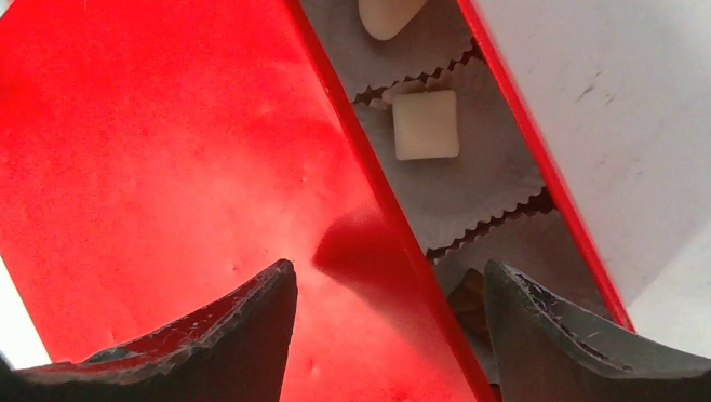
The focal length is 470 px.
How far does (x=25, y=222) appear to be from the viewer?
227 millimetres

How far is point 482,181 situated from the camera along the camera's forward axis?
0.188m

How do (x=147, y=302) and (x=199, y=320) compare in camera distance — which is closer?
(x=199, y=320)

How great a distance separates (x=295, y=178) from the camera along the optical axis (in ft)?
0.510

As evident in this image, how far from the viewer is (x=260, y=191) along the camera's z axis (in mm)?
163

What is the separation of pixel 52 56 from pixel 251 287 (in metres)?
0.150

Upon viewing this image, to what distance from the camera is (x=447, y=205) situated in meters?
0.196

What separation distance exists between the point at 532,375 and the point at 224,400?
61 millimetres

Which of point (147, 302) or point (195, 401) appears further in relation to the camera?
point (147, 302)

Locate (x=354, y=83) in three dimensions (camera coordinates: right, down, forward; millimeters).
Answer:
(0, -51, 205)

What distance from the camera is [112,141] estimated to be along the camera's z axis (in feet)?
0.639

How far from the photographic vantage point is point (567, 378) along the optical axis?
0.240 ft

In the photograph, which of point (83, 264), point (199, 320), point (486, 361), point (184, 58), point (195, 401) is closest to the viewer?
point (195, 401)

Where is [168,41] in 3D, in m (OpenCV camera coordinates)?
(-0.066, -0.057, 0.172)

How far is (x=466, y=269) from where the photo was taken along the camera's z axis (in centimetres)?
19.7

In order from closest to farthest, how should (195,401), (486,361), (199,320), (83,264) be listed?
(195,401), (199,320), (486,361), (83,264)

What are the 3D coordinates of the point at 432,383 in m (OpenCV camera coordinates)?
(0.025, 0.058, 0.145)

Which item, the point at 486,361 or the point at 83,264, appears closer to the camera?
the point at 486,361

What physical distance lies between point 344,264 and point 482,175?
2.87 inches

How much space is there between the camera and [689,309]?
7.04 inches

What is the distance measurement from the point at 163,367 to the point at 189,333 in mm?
20

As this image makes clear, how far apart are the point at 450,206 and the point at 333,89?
0.249 feet

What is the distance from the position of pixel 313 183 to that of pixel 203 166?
0.155 ft
